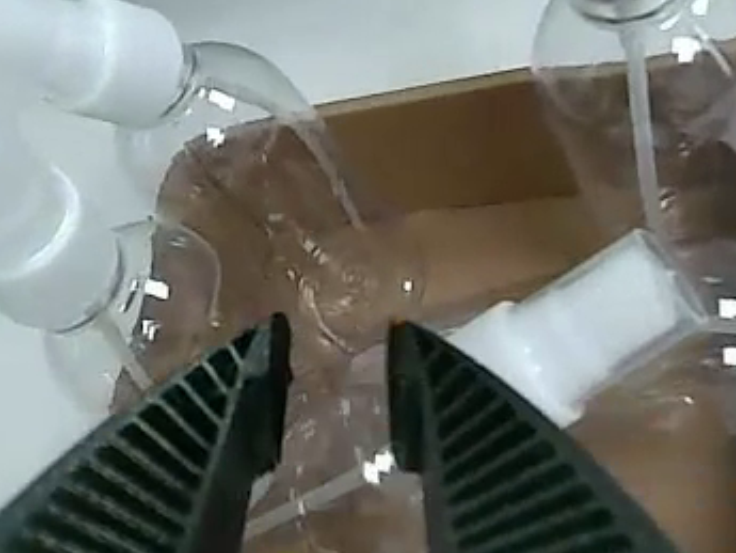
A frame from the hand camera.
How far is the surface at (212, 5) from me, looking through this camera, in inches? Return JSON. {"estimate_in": 14.7}
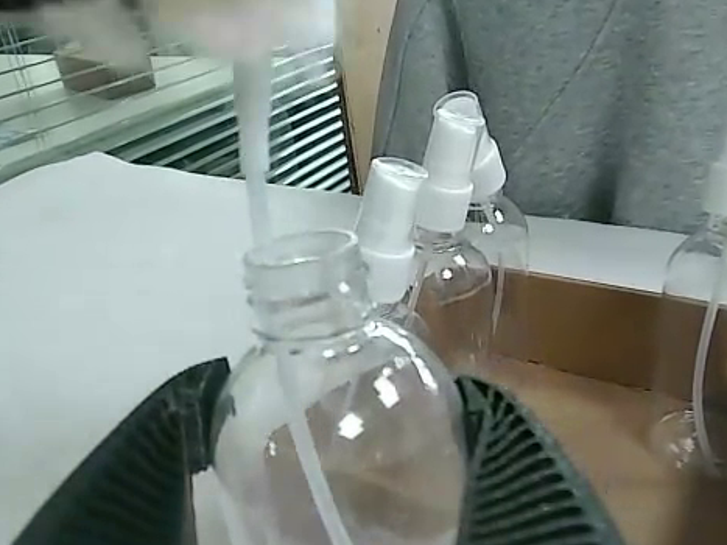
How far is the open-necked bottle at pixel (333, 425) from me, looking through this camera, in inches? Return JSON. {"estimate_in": 4.5}
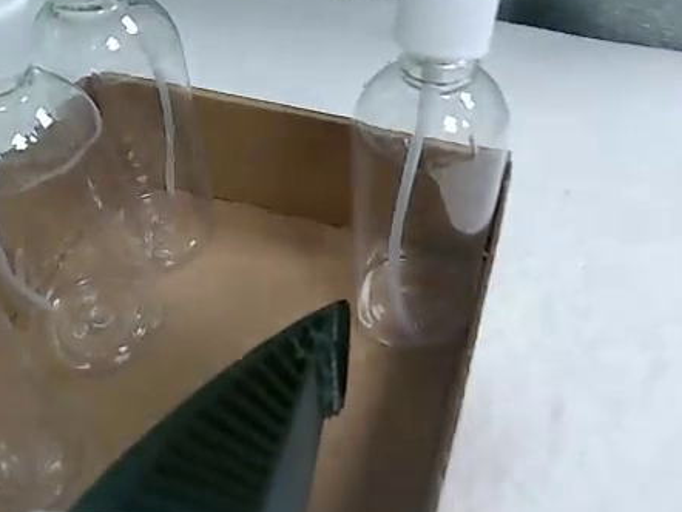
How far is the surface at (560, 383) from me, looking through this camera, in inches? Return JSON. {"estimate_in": 9.4}
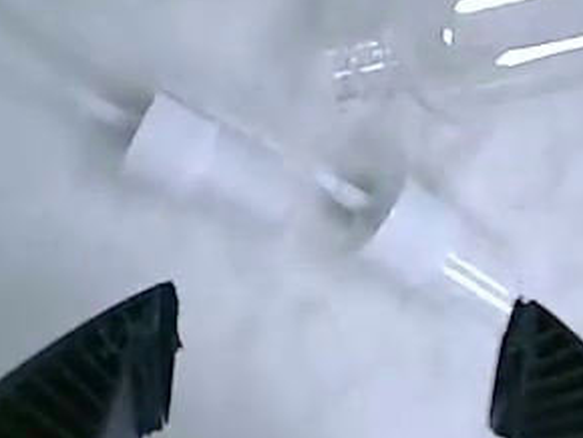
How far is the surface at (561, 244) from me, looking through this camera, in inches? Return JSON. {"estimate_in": 9.3}
